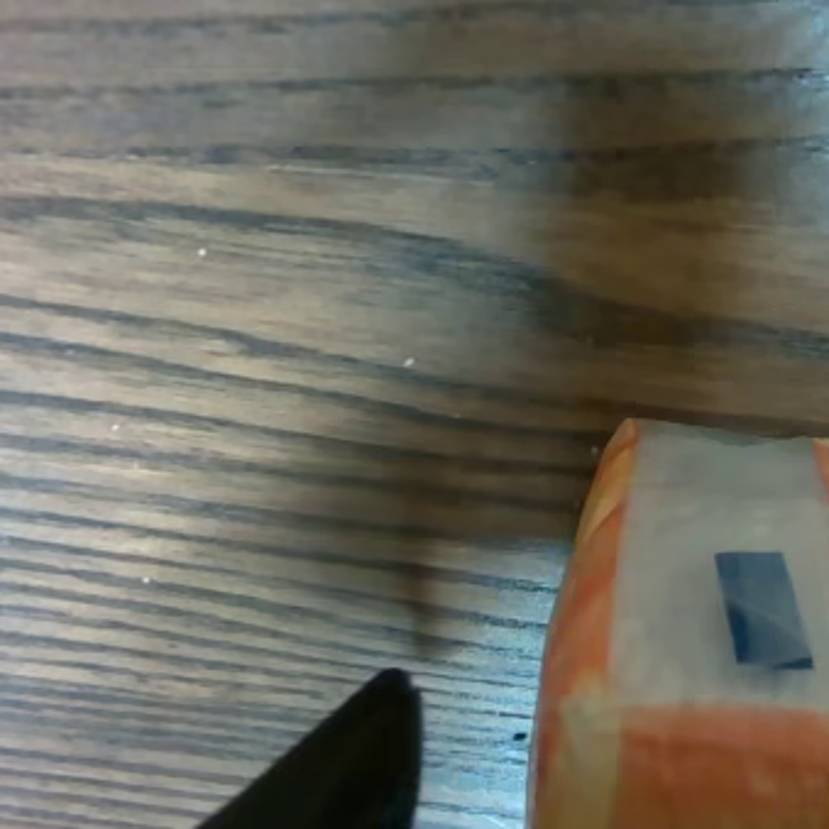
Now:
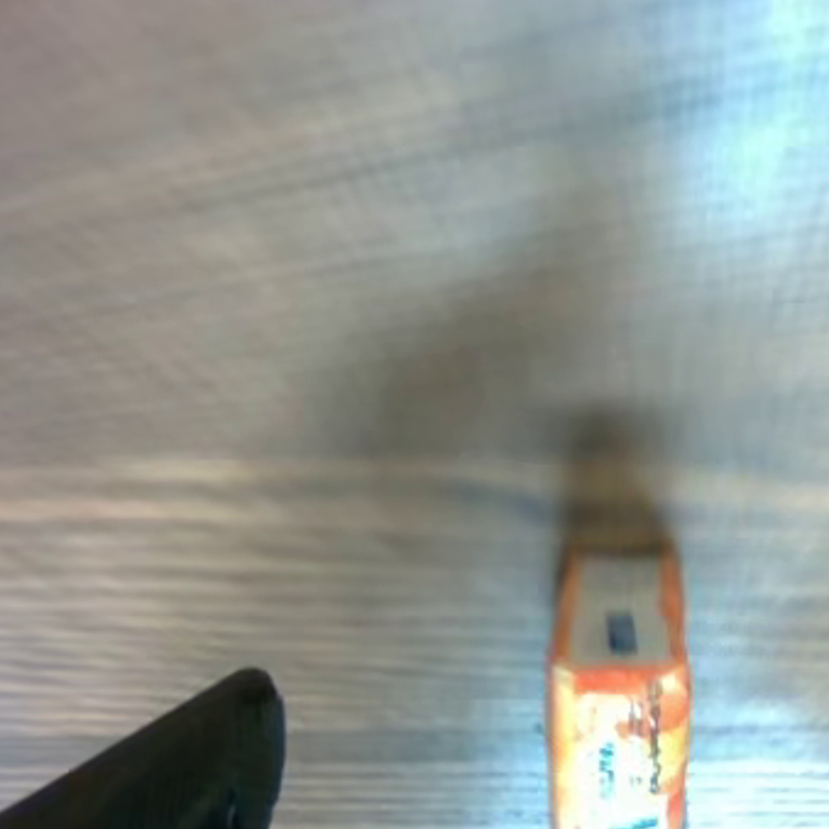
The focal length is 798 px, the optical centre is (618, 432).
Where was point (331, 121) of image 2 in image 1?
out of view
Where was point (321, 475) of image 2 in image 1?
[125, 193]
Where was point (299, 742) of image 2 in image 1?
[97, 695]
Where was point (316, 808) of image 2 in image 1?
[129, 804]
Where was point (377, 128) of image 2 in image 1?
out of view
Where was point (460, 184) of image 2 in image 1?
out of view
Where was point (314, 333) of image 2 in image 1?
out of view
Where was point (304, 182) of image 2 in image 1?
out of view
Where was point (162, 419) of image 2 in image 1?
out of view
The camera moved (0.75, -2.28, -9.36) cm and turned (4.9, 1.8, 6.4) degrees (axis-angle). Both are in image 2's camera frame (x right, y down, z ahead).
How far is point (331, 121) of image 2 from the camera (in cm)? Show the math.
Match in image 1: out of view, so can't triangulate
Depth ≈ 16.3 cm
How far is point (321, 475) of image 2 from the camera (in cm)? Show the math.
Match in image 1: (125, 193)
Lens distortion: small
Corrected for the turn = (125, 193) rotated by (-4.9, -1.8, -6.4) degrees = (79, 319)
Disparity in x = 79 - 321 = -242 px
Pixels from centre = 79 - 618 = -539 px
Depth = (focal length * move right - pixels from centre * move ahead) / disparity = (798 * 0.75 - (-539) * (-9.36)) / (-242) = (598.5 - 5045.04) / (-242) = -4446.54 / (-242) = 18.4 cm
